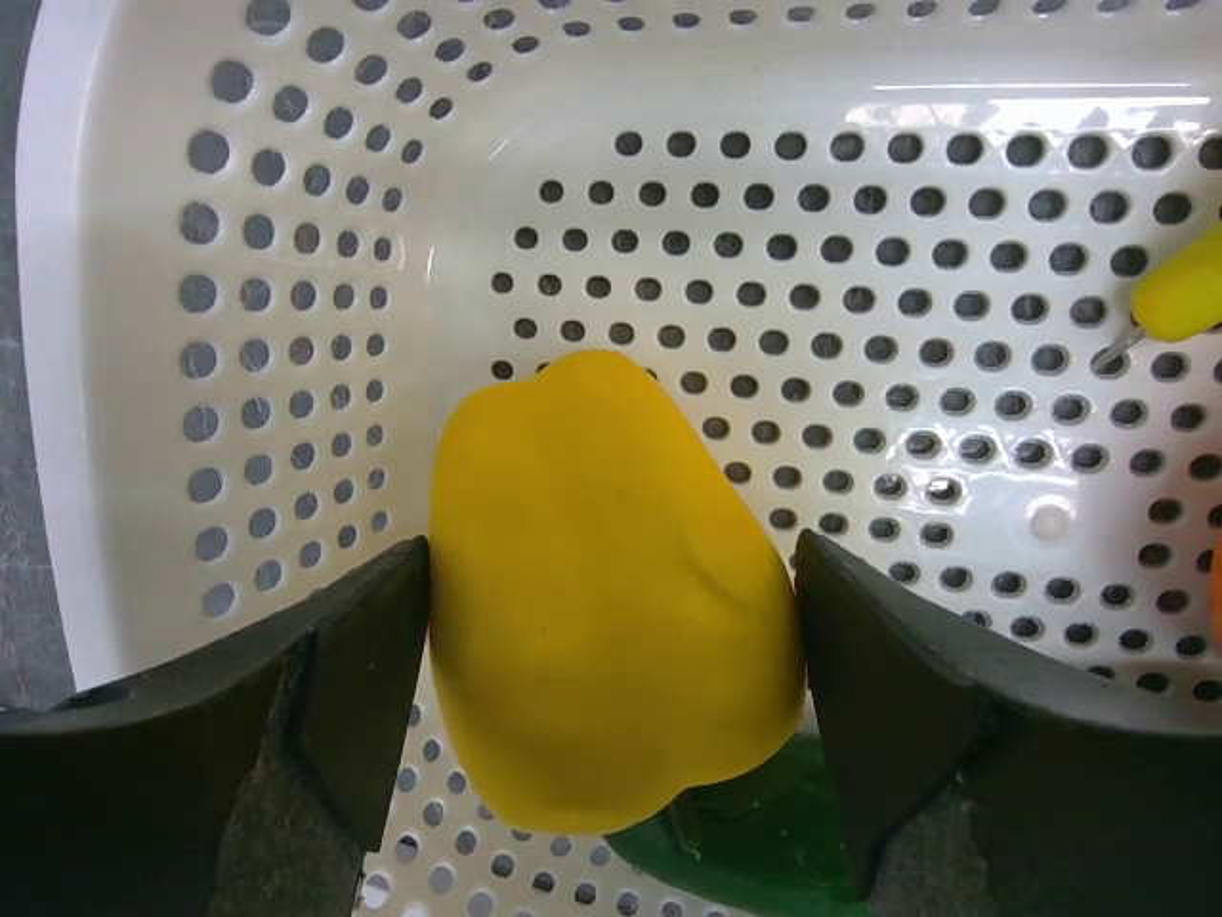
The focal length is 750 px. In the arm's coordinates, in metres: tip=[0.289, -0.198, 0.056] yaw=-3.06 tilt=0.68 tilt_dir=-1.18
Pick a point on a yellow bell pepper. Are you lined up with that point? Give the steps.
Yellow bell pepper: pixel (602, 633)
Where the gripper would land if it went straight down: (613, 555)
Offset right in the picture ≈ 0.003 m
Offset up in the picture ≈ -0.008 m
Picture right, in the arm's axes = (cos(yaw), sin(yaw)) = (cos(-3.06), sin(-3.06)) = (-0.997, -0.082)
Picture up, in the arm's axes = (-sin(yaw), cos(yaw)) = (0.082, -0.997)
Move = offset right × picture right + offset up × picture up = 0.003 × (-0.997, -0.082) + (-0.008) × (0.082, -0.997) = (-0.004, 0.008) m
Target = tip + move = (0.289, -0.198) + (-0.004, 0.008) = (0.285, -0.190) m
Length of the move = √((-0.004)² + 0.008²) = 0.009 m
Lined up (within 0.02 m)? 0.009 < 0.02, so yes
